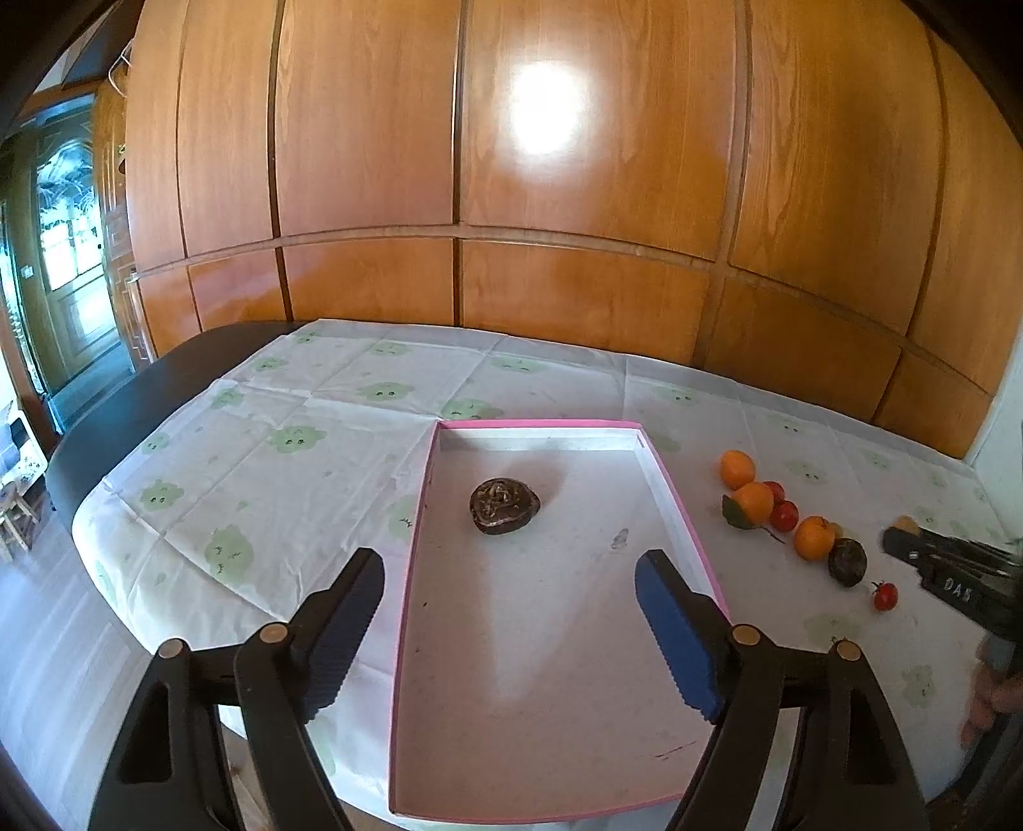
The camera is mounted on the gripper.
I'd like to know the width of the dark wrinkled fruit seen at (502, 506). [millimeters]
I'd estimate 48 mm.
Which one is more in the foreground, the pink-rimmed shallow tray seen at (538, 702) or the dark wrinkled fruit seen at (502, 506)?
It looks like the pink-rimmed shallow tray is nearer.
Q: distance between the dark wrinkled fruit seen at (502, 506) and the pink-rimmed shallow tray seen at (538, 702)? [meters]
roughly 0.135 m
